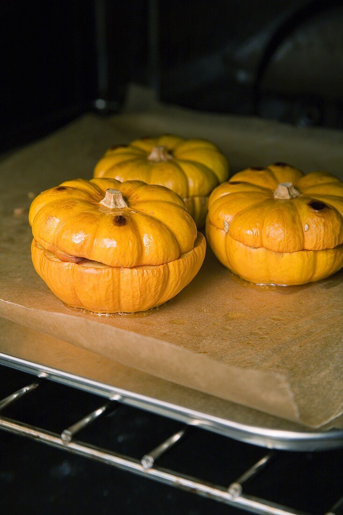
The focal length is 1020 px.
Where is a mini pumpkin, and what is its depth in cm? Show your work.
Position in the image: (113, 243)
Edge pixels: (33, 232), (203, 256)
Size in the image = √((203 − 33)² + (256 − 232)²) = 172 px
Actual size ≈ 10.5 cm
Depth = focal length × actual size ÷ size in the image = 1020 × 10.5 ÷ 172 = 62.3 cm
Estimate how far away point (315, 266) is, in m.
0.66
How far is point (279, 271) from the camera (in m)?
0.66
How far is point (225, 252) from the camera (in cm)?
68.1
